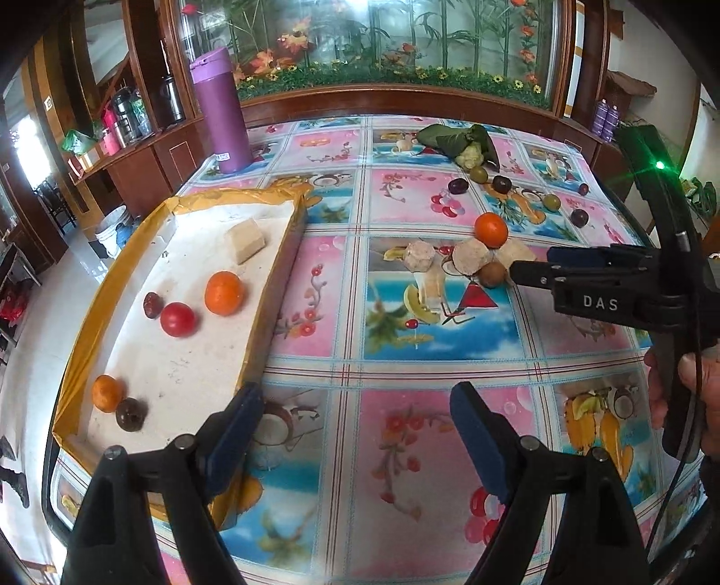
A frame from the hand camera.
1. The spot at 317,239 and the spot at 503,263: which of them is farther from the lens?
The spot at 317,239
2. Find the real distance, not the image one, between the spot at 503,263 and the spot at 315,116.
1.192 m
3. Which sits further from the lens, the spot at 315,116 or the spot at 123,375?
The spot at 315,116
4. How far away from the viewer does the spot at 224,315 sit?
0.214 m
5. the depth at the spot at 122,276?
0.210 m
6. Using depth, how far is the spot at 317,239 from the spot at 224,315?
0.114 m
